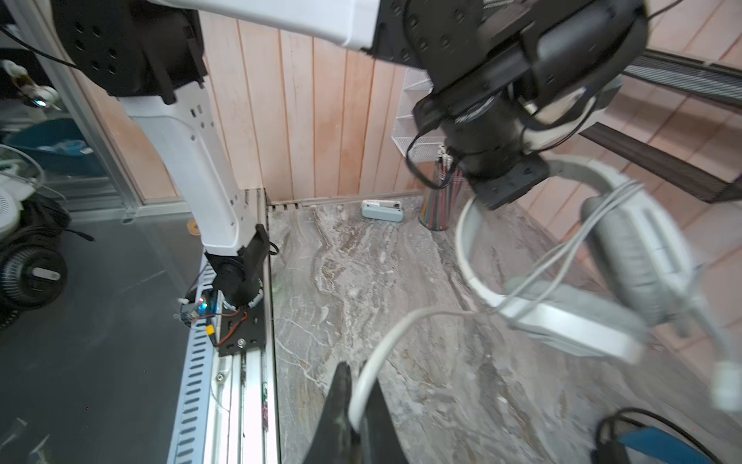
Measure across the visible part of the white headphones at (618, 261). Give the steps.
Actual size ≈ 14.8 cm
Edges: (585, 355), (644, 192)
Size in the image = sqrt((644 - 585)^2 + (355 - 192)^2) = 173 px
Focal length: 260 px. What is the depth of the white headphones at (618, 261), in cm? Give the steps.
Depth = focal length * actual size / size in the image = 260 * 14.8 / 173 = 22.2 cm
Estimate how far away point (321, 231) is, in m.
0.617
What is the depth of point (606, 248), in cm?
23.7
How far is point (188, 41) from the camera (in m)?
0.232
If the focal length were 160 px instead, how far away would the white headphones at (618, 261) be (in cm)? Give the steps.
Depth = focal length * actual size / size in the image = 160 * 14.8 / 173 = 13.7 cm
